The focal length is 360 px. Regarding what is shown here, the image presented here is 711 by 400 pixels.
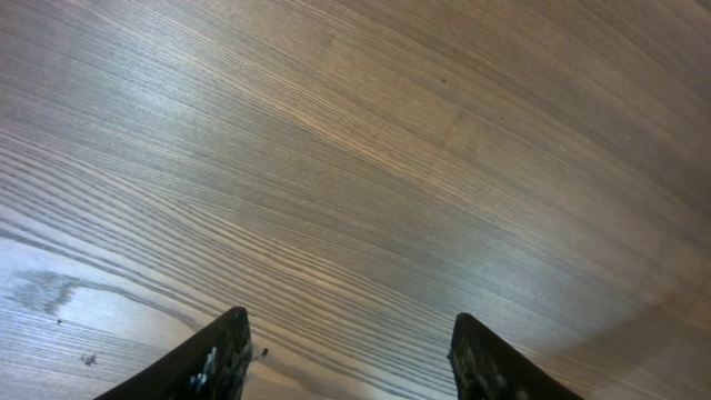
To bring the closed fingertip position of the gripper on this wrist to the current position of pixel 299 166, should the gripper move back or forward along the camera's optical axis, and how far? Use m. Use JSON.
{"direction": "forward", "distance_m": 0.289}

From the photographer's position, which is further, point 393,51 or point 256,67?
point 393,51

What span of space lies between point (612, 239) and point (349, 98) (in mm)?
407

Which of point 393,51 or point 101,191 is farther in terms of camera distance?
point 393,51

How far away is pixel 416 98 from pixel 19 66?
0.378m

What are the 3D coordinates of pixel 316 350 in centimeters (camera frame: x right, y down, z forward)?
(-4.6, 17.1, 41.2)

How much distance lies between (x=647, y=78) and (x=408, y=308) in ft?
1.432

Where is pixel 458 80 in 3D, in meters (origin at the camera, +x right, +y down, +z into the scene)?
(0.117, -0.139, 0.413)

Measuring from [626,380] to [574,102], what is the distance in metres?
0.414

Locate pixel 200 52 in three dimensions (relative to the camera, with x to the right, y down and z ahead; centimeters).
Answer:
(-15.3, -14.5, 35.1)

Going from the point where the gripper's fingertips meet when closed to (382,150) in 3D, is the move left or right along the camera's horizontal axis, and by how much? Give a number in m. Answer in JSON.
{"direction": "right", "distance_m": 0.030}

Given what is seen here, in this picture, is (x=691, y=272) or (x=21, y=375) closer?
(x=21, y=375)

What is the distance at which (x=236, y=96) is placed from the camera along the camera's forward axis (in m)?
0.362

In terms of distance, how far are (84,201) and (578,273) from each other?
0.585m

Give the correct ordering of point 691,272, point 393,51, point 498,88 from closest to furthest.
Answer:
point 393,51 < point 498,88 < point 691,272

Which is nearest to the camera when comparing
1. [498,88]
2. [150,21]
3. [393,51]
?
[150,21]

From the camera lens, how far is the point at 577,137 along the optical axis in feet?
1.503

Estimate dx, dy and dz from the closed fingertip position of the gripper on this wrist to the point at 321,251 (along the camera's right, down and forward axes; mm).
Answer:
(-37, 22, 305)

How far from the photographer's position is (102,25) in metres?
0.330

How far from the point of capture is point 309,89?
1.239ft

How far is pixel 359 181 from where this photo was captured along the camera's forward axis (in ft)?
1.314

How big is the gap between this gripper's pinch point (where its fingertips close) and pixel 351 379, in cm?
37.6

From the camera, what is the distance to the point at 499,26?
1.369 feet

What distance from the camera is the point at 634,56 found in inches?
18.26

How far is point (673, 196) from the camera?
19.87 inches

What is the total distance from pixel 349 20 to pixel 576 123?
31.1 cm

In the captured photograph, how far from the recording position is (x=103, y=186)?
344mm
